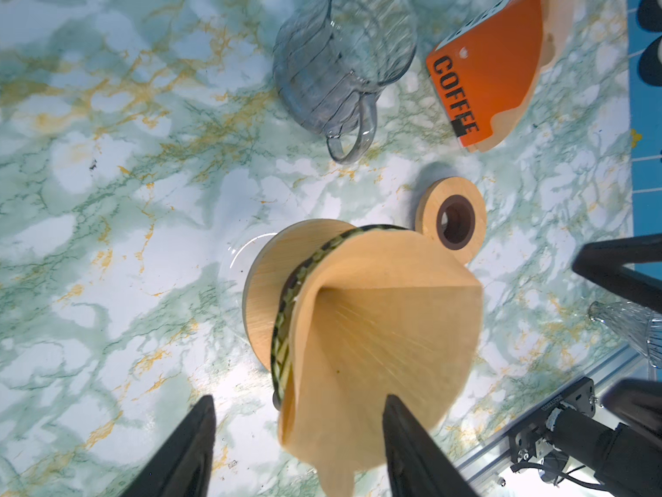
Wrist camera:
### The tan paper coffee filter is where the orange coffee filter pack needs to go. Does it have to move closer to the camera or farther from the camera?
Closer.

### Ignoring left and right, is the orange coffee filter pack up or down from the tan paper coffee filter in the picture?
Up.

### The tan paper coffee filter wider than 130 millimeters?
No.

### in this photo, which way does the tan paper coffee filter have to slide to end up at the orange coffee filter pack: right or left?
Right.

